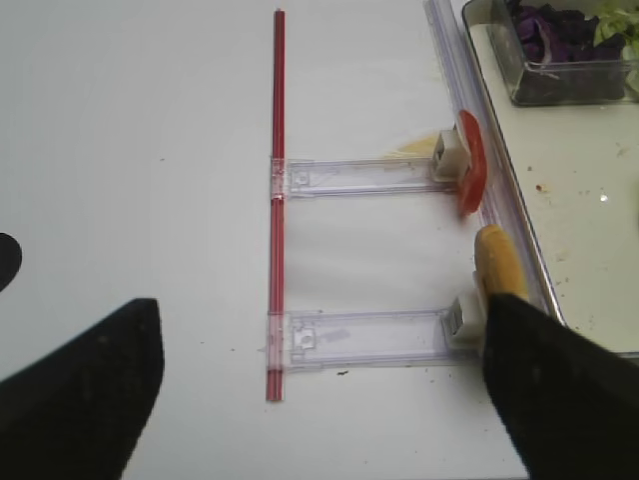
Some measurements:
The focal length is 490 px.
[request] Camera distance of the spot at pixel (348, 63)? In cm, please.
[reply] That's 48.4 cm.
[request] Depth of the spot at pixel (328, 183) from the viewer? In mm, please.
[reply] Around 404 mm.
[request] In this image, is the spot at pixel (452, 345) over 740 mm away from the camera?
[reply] No.
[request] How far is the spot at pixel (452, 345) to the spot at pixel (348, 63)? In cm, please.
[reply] About 29.1 cm.
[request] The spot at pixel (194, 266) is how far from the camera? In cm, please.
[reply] That's 36.5 cm.
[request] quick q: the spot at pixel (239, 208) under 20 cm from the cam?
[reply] No.
